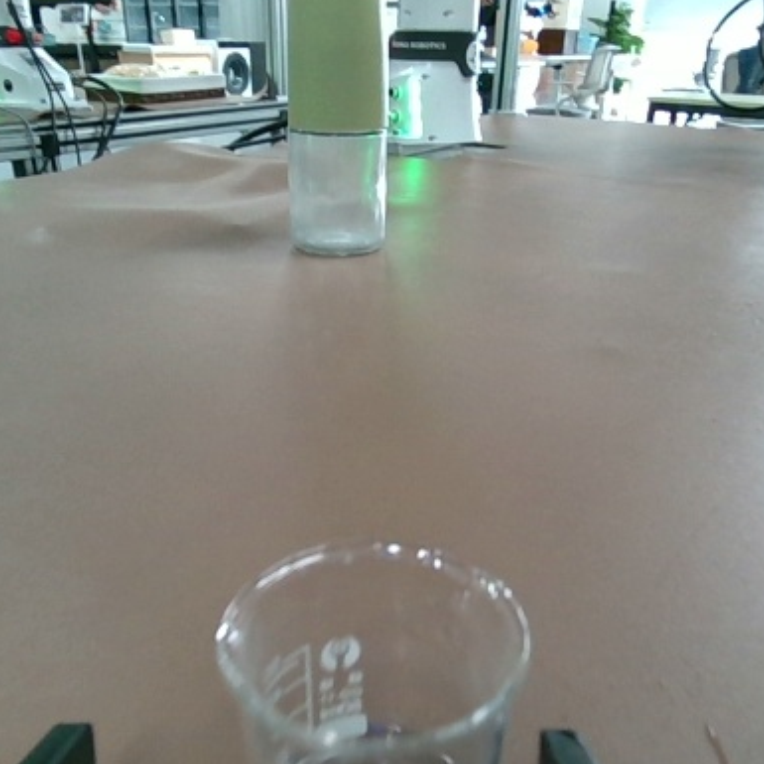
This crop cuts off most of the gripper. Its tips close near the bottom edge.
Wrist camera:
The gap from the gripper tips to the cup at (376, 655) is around 39 mm.
